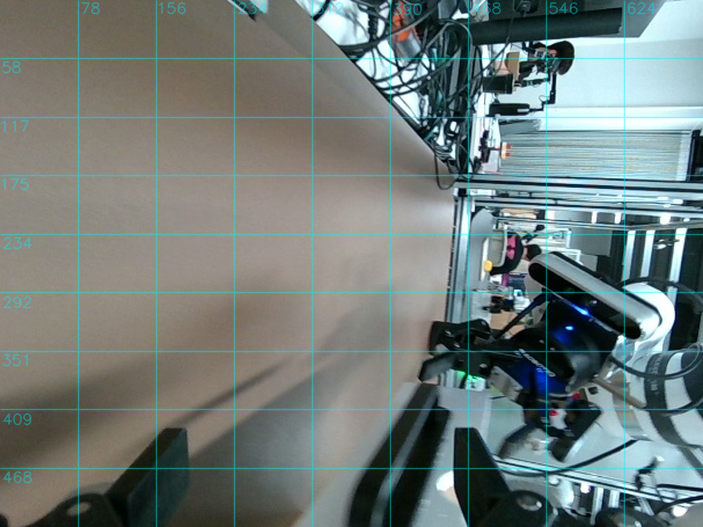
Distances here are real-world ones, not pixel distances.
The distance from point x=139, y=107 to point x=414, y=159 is 67.8cm.
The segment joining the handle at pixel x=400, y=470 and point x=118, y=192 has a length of 23.5cm.
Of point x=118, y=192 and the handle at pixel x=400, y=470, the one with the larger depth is the handle at pixel x=400, y=470.
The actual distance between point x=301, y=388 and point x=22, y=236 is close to 32.2cm.
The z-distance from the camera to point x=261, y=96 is 34.0cm.
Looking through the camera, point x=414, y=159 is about 85.9cm away.
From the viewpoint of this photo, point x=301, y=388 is 46.1cm away.
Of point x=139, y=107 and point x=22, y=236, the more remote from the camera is point x=139, y=107.
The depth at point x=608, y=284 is 45.5cm.
